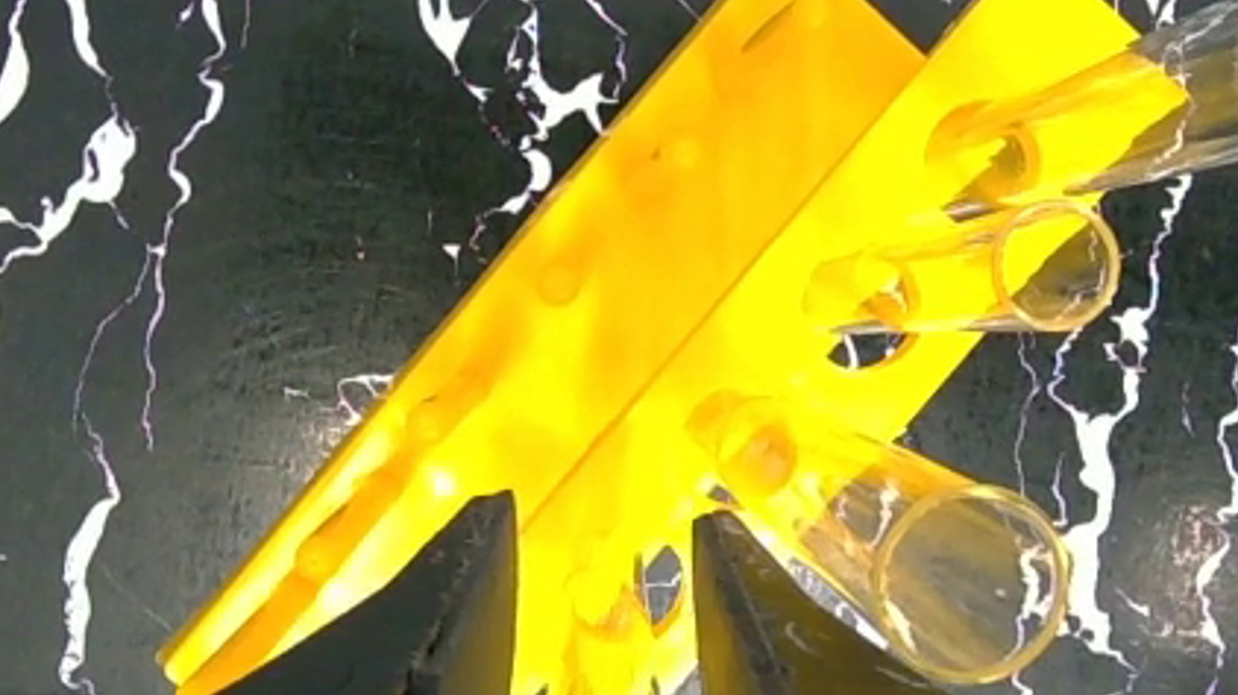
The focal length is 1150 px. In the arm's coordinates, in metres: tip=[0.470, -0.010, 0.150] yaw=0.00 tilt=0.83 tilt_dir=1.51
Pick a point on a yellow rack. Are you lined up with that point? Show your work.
Yellow rack: at (682, 350)
Where the gripper would land if lowered straight down: (595, 491)
Gap right in the picture ~ 0.014 m
Gap up in the picture ~ 0.024 m
Picture right, in the arm's axes = (cos(yaw), sin(yaw)) = (cos(0.00), sin(0.00)) = (1.000, 0.000)
Picture up, in the arm's axes = (-sin(yaw), cos(yaw)) = (0.000, 1.000)
Move = gap right * picture right + gap up * picture up = 0.014 * (1.000, 0.000) + 0.024 * (0.000, 1.000) = (0.014, 0.024) m
Goal = tip + move = (0.470, -0.010) + (0.014, 0.024) = (0.484, 0.014) m
Distance to move = sqrt(0.014**2 + 0.024**2) = 0.028 m
Lined up (within 0.02 m)? 0.028 >= 0.02, so no
